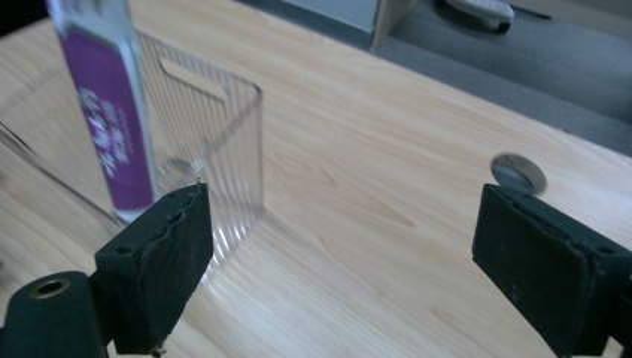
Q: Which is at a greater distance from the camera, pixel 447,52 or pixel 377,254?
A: pixel 447,52
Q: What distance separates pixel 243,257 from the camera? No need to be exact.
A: 234 mm
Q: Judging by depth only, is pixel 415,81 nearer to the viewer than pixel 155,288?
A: no
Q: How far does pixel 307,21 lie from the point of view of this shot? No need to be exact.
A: 1492 mm
